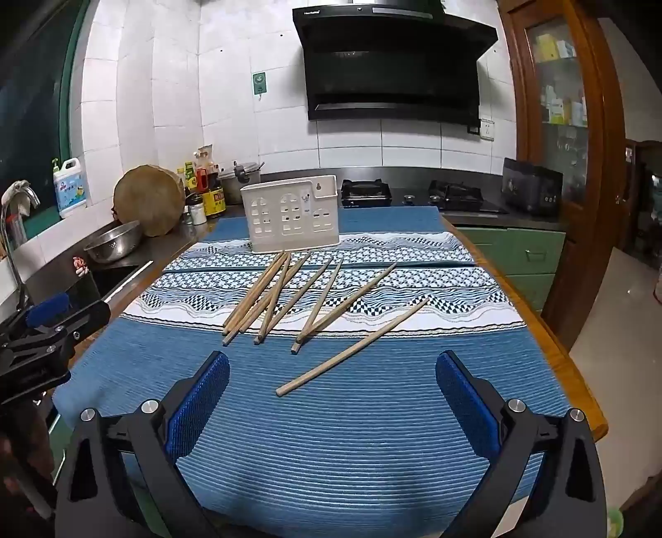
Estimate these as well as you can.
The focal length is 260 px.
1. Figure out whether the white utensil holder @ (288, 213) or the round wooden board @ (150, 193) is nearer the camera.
white utensil holder
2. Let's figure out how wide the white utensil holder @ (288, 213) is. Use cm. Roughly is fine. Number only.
19
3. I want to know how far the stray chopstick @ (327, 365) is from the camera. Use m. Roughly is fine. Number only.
0.26
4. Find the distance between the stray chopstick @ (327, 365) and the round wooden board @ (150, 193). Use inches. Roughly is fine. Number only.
38
